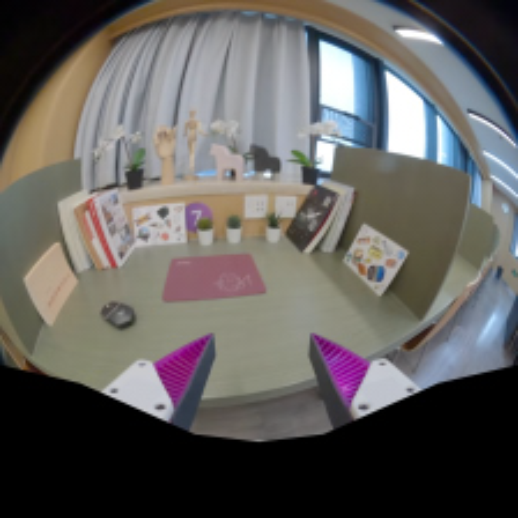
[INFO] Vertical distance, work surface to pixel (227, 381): 0.000 m
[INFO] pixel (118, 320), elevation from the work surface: 0.022 m
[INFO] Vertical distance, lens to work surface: 0.319 m
